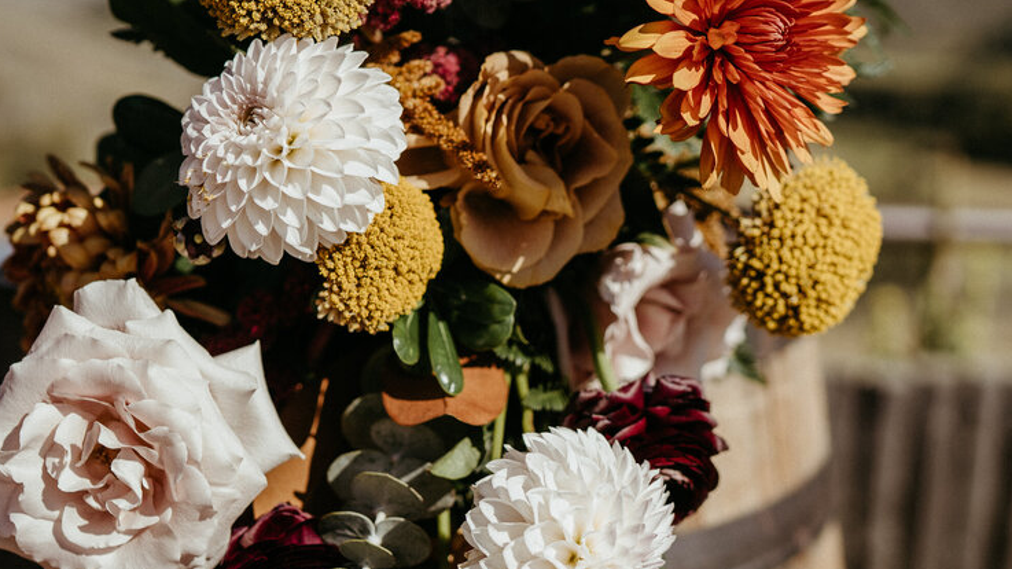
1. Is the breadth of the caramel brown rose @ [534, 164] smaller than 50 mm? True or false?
false
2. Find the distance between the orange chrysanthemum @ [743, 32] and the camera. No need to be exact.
Its depth is about 515 mm.
